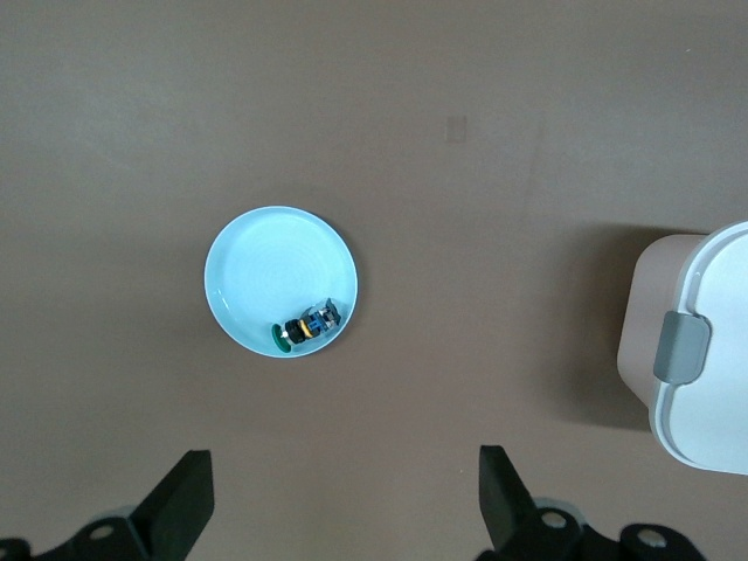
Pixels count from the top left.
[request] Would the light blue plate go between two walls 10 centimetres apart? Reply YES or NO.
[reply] NO
